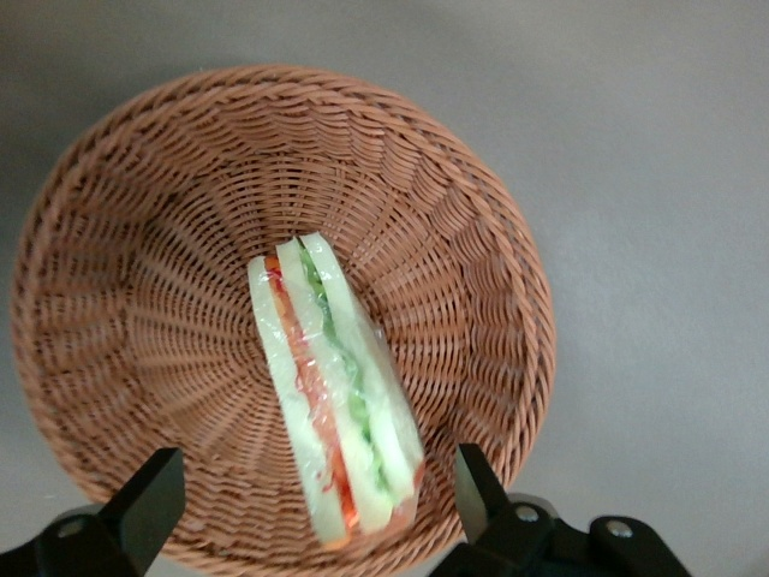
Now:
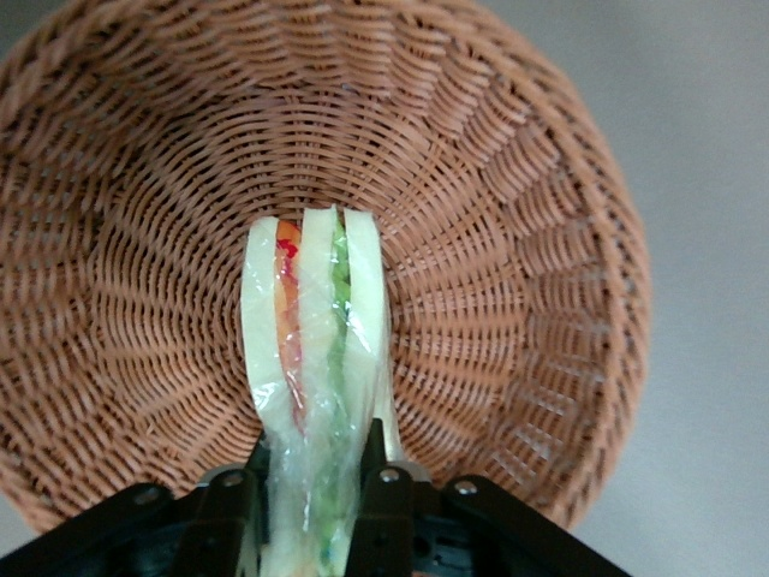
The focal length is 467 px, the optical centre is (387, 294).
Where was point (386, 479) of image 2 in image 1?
on the gripper
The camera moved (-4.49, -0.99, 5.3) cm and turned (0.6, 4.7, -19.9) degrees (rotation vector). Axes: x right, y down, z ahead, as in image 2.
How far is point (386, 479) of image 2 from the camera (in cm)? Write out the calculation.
In image 1: it moves with the camera, so can't triangulate
Depth ≈ 11.7 cm
